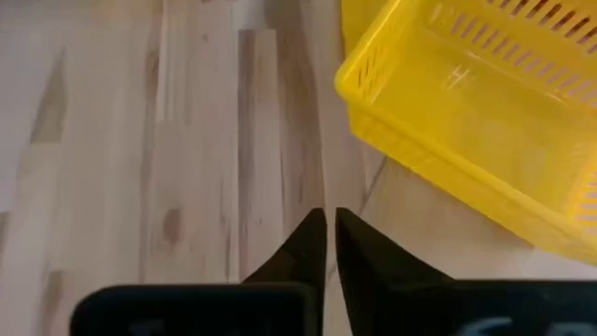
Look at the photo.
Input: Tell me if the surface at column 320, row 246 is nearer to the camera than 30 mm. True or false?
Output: false
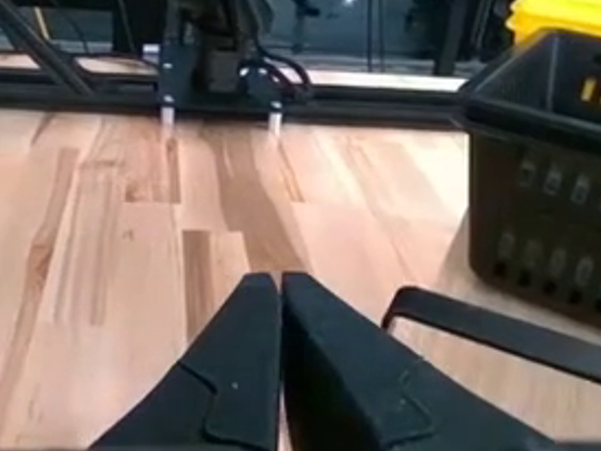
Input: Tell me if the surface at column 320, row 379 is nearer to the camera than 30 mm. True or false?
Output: false
